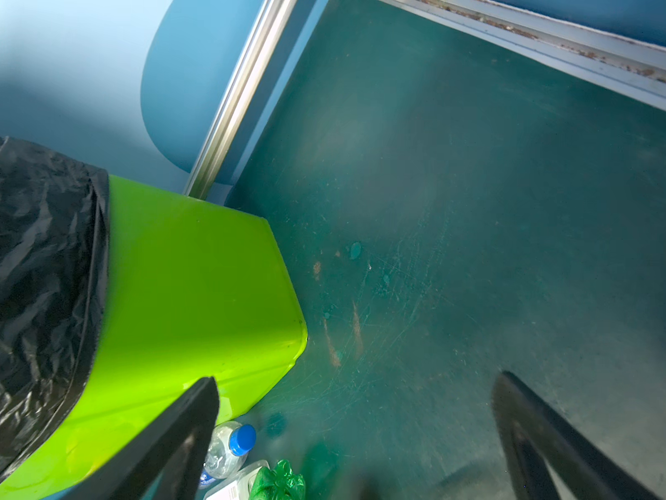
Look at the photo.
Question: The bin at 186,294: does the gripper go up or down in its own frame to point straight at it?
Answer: Down.

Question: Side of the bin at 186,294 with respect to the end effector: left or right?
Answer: Left.

